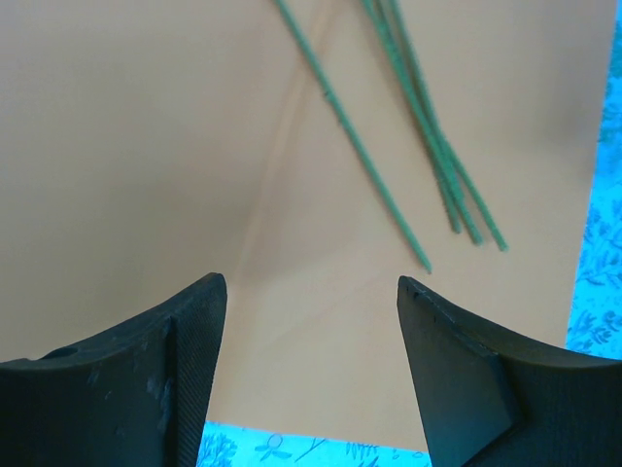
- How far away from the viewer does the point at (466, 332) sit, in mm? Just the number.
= 87
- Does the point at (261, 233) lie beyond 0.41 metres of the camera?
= no
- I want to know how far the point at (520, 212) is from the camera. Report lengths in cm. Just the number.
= 30.3
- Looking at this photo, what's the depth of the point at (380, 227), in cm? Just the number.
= 25.1
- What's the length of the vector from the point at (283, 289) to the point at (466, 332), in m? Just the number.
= 0.145
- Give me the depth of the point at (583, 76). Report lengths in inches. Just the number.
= 13.6
